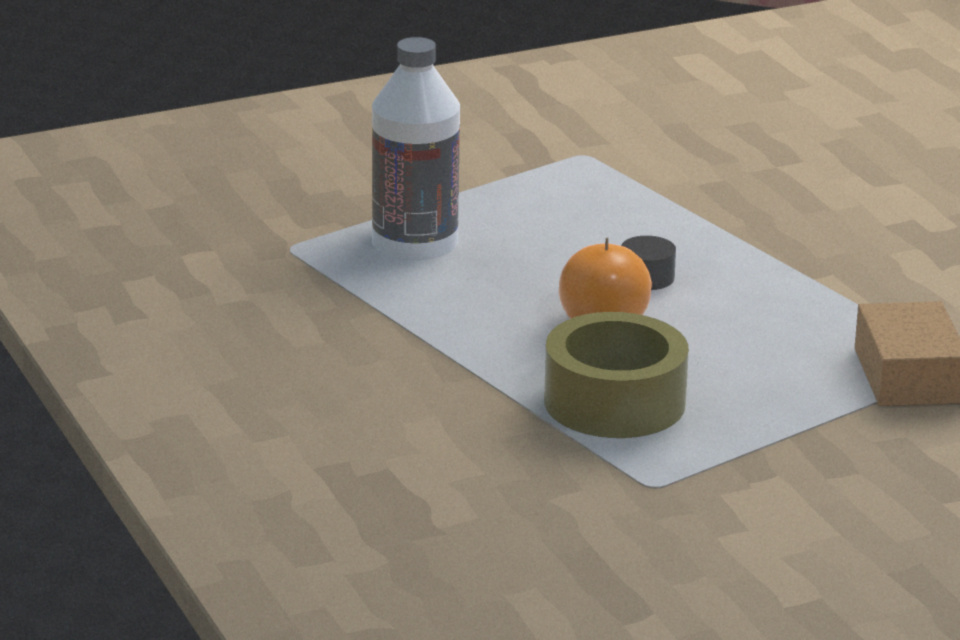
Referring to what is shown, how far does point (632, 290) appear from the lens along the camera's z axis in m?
2.373

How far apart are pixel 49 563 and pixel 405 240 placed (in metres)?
1.439

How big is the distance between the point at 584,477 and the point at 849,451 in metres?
0.197

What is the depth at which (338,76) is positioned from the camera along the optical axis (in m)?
5.122

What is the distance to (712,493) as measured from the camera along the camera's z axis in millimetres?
2205

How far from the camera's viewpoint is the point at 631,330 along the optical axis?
232.5 centimetres

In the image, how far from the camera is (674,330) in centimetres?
231.2

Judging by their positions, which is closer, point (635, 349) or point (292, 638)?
point (292, 638)

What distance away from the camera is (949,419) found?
7.556 feet

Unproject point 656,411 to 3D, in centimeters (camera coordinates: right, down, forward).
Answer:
(12.7, 6.6, 226.6)

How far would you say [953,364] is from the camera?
230.3 cm

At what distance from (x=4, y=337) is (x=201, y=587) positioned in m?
0.418

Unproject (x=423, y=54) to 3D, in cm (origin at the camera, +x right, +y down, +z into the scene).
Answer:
(-4.4, -20.7, 244.9)

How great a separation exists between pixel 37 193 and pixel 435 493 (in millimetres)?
578

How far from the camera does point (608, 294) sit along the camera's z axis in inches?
93.20

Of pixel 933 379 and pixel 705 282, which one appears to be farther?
pixel 705 282

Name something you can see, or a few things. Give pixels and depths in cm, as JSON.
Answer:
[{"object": "bottle", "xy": [415, 158], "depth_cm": 246.8}]

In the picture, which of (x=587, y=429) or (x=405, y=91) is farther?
(x=405, y=91)
